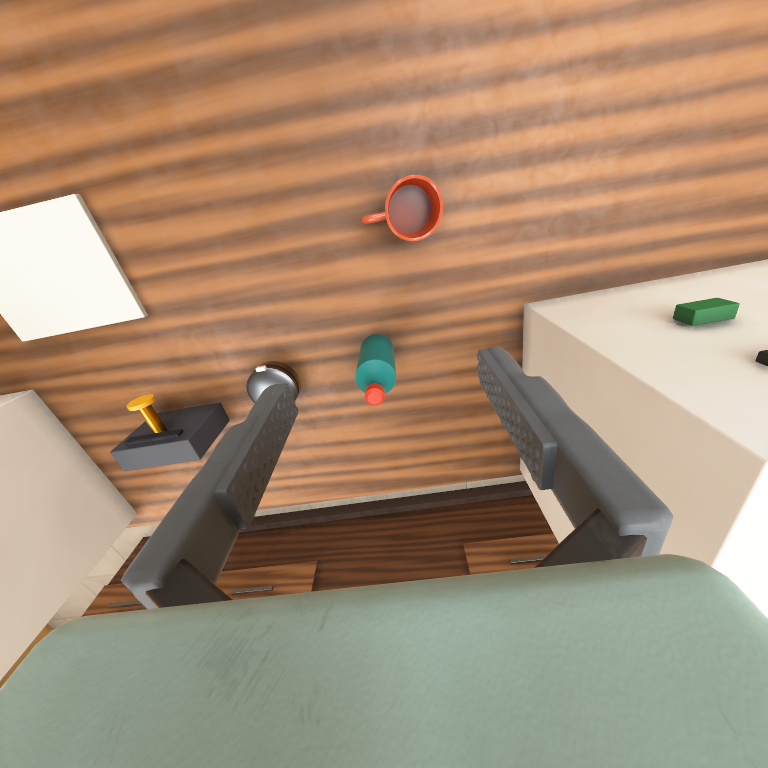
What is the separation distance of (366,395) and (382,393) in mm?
24

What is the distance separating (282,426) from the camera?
121 millimetres

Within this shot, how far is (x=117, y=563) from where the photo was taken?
230.0 centimetres

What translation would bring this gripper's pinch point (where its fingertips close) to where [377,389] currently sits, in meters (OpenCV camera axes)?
(-0.009, 0.009, 0.322)

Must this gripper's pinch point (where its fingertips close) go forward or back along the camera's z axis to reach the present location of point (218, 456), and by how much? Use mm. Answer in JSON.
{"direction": "back", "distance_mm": 40}

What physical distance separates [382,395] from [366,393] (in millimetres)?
24

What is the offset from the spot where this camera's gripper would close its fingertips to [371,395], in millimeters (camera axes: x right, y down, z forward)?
(-18, 18, 323)

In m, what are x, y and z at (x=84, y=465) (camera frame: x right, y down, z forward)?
(-0.712, 0.194, 0.741)

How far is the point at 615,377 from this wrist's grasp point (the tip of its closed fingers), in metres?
0.340

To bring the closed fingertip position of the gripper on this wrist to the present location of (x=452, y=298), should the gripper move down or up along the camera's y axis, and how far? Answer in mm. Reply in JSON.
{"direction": "up", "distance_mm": 157}

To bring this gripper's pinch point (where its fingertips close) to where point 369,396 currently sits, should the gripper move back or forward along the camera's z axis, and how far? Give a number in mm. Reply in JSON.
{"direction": "forward", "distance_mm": 324}

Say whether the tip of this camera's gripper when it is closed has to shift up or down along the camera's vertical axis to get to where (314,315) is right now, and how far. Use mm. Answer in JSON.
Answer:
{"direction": "up", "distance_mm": 129}

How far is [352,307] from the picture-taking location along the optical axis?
58.2 cm

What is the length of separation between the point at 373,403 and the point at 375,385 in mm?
27

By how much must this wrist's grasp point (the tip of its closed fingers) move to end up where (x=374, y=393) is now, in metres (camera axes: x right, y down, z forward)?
(-0.014, 0.015, 0.322)

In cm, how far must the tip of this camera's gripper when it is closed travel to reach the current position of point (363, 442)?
61.8

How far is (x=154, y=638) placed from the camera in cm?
3.8

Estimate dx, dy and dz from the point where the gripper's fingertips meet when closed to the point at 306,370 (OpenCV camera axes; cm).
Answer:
(-16.0, -2.7, 51.0)

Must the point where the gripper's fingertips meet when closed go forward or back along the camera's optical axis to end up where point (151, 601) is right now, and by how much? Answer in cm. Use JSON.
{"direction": "back", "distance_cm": 6.9}

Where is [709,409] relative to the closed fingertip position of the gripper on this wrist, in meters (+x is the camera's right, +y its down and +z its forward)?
(0.273, 0.022, 0.127)
